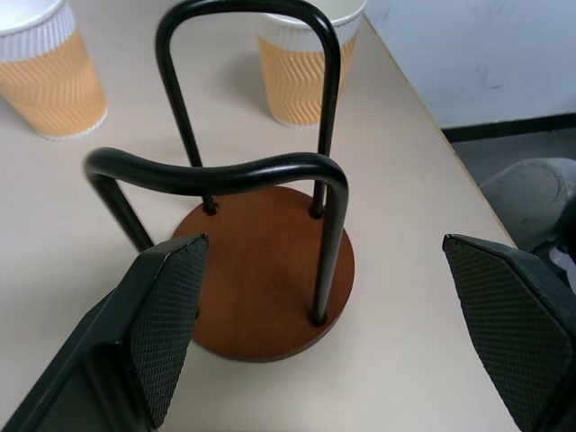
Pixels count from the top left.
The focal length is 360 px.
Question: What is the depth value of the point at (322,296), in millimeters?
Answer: about 161 millimeters

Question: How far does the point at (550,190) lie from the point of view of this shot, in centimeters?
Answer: about 36.6 centimeters

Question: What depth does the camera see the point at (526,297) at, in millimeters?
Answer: about 68 millimeters

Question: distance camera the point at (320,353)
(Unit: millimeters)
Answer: about 184 millimeters

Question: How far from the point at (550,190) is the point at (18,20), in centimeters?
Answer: about 46.4 centimeters

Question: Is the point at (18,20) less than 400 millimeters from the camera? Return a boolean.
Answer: true

